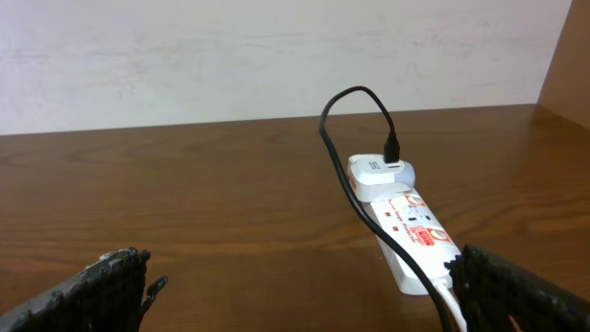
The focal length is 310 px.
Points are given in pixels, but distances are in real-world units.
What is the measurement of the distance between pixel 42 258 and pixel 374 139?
0.470 metres

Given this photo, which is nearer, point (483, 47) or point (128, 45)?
point (128, 45)

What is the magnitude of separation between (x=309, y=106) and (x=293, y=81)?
0.061 metres

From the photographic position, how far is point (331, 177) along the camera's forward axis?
1.431 ft

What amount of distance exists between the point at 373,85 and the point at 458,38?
0.172 metres

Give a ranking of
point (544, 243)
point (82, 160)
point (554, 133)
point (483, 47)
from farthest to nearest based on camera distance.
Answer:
point (483, 47), point (554, 133), point (82, 160), point (544, 243)

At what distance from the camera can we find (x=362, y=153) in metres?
0.490

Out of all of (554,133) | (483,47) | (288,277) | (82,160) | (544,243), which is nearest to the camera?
(288,277)

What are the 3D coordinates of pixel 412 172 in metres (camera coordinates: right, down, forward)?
(0.131, 0.007, 0.347)

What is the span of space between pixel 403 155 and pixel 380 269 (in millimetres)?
231

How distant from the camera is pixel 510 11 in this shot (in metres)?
0.556

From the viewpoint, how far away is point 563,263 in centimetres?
29.7

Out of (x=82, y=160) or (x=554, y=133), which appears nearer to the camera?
(x=82, y=160)

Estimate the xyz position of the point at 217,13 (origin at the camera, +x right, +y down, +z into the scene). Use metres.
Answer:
(-0.129, -0.253, 0.512)

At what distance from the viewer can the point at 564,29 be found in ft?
1.897

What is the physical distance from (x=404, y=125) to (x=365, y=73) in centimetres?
12.2

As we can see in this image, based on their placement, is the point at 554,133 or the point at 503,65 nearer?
the point at 554,133

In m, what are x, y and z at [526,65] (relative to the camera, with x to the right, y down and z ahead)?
(0.459, -0.199, 0.611)

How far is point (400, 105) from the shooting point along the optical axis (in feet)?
2.062

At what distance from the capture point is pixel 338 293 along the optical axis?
279 mm

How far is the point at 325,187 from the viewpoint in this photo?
0.414 metres

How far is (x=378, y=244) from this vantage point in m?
0.326

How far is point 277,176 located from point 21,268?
29.8 cm
